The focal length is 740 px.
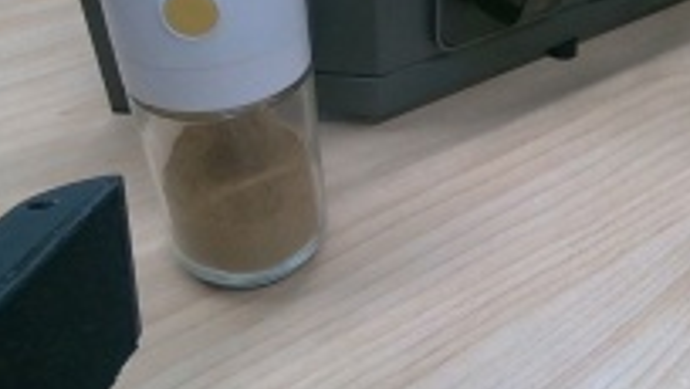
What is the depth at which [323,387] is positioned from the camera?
0.273 m

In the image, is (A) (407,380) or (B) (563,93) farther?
(B) (563,93)

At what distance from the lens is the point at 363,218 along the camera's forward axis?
34.7 cm

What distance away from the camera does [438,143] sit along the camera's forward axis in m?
0.392

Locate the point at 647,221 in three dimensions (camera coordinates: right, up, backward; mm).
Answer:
(141, -12, -334)

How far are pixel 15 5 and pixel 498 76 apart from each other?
0.367 metres

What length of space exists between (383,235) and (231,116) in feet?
0.379

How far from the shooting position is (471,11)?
1.260 feet

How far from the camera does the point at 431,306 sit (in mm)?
302

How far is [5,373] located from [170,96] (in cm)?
17.9

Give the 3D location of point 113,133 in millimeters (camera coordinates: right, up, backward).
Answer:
(-128, 34, -413)

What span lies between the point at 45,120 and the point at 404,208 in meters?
0.217

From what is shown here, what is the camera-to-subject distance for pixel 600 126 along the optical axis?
0.399 metres

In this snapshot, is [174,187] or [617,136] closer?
[174,187]

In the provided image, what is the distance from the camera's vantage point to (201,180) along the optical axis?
0.263 m

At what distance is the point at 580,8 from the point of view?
0.440m

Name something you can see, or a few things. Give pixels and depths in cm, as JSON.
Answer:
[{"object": "brown-spice jar", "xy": [221, 86], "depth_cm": 23.8}]

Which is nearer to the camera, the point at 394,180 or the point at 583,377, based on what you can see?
the point at 583,377
